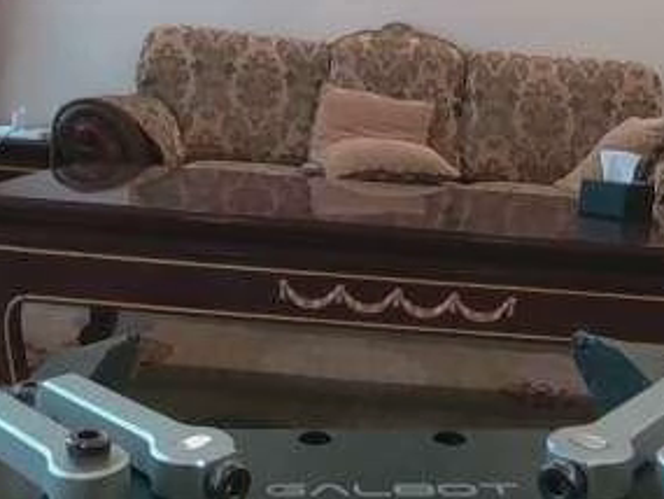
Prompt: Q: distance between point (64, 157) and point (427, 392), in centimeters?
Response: 143.1 cm

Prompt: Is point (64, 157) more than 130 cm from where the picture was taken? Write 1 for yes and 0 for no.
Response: 1

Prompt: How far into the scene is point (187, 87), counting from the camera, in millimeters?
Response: 3528 mm

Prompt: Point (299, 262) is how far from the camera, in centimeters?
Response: 177.8 cm

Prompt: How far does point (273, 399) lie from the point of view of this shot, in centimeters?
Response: 228.6 cm

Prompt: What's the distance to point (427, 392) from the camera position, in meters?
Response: 2.419 m

